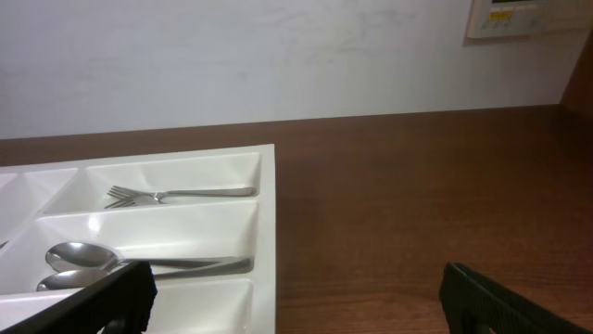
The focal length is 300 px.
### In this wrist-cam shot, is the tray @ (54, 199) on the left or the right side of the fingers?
Pretty sure it's left.

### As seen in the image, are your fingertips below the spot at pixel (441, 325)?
No.

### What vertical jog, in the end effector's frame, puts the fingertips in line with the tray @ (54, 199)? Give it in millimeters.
Move 114 mm down.

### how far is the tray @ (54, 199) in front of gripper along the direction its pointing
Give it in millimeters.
It's 235 mm.

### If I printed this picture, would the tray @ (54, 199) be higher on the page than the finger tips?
Yes.

